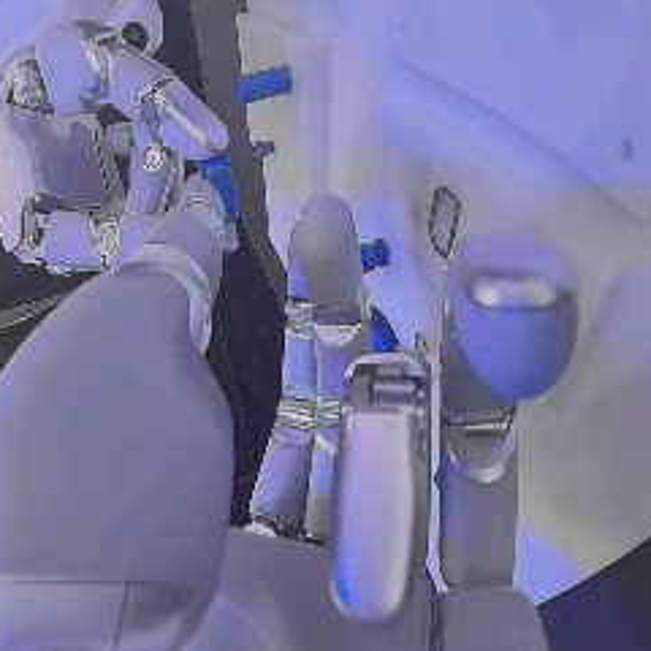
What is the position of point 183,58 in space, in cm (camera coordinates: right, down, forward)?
(-35.6, -58.2, 83.4)

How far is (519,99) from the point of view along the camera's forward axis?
9.7 cm

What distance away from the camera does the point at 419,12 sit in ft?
0.398

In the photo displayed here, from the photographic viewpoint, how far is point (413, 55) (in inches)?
5.27

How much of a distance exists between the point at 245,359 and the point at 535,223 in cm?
100.6

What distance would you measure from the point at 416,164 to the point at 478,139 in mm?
35

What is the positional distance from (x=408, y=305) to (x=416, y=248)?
36 millimetres

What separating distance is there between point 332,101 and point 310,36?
0.036 metres

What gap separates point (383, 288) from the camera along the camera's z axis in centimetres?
21.7

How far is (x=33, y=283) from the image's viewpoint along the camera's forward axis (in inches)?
41.85

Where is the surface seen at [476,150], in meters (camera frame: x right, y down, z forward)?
(0.055, -0.048, 0.123)

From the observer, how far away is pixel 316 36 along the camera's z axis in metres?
0.204

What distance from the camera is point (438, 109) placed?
0.136 m

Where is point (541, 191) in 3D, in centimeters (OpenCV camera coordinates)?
(6.8, -3.2, 10.5)

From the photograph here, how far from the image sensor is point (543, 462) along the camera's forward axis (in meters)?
0.129

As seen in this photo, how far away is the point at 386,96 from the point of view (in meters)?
0.163

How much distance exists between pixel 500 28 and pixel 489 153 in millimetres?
34

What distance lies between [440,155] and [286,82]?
0.430ft
